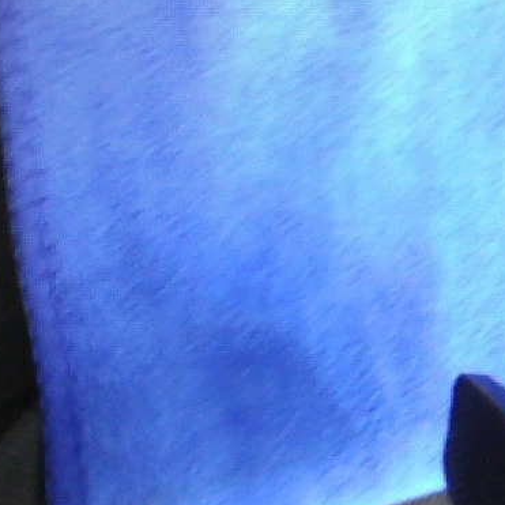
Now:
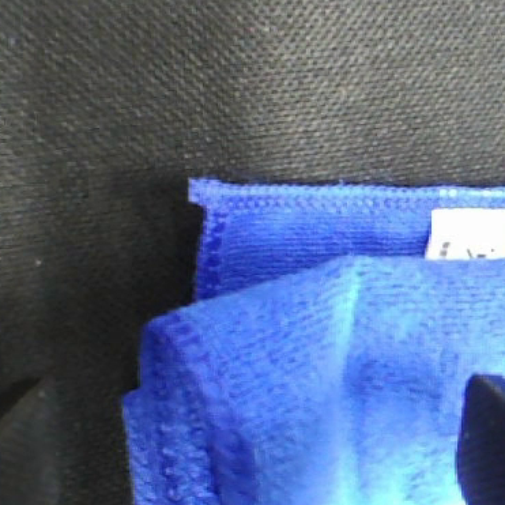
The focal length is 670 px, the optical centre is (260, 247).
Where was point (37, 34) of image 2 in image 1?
out of view
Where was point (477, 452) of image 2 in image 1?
on the gripper
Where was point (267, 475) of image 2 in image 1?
[105, 438]
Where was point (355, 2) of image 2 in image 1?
out of view
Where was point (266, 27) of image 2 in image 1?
out of view
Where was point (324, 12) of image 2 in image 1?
out of view
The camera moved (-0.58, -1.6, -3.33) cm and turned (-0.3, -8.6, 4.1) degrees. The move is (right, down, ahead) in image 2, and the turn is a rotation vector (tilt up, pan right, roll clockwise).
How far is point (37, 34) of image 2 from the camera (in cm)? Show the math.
In image 1: out of view, so can't triangulate
Depth ~ 12.9 cm
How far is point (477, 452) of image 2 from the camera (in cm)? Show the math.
In image 1: it moves with the camera, so can't triangulate
Depth ~ 11.3 cm
